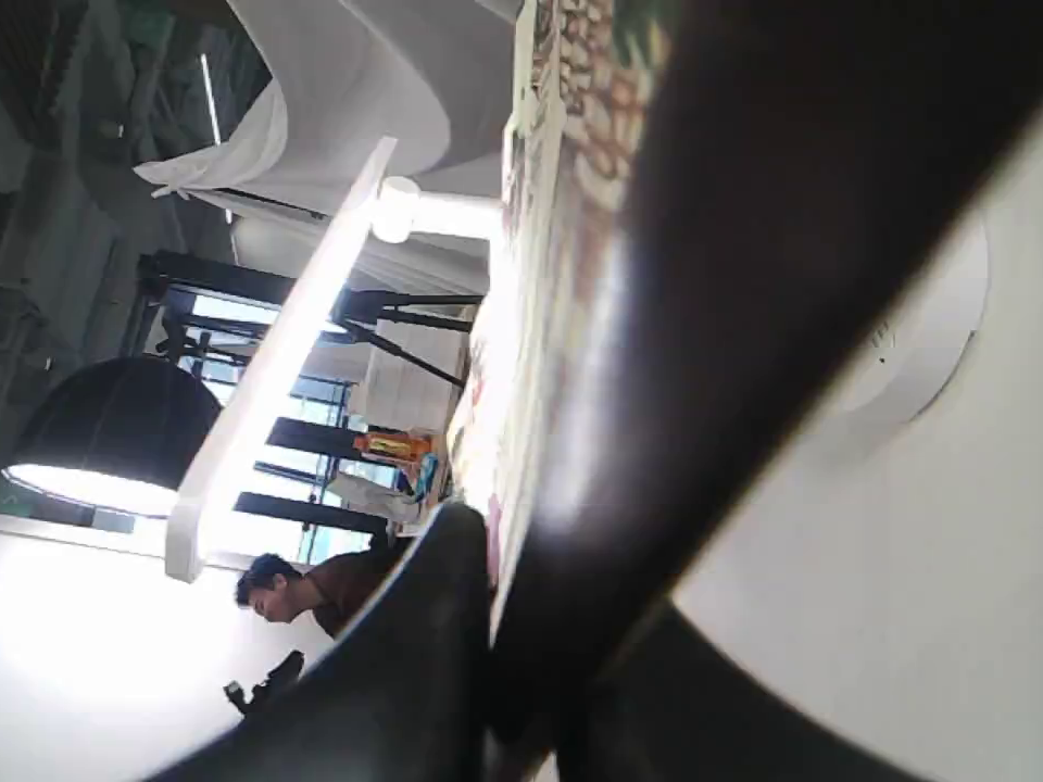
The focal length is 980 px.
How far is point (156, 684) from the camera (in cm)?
342.5
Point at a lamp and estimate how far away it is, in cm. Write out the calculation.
Location: (118, 427)
Edges: (81, 503), (153, 357)
Size in the image = sqrt((153 - 81)^2 + (503 - 357)^2) = 163 px
Actual size: about 56.9 cm
Distance = focal length * actual size / size in the image = 980 * 56.9 / 163 = 342.1 cm
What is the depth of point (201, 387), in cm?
354.8
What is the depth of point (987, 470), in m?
0.476
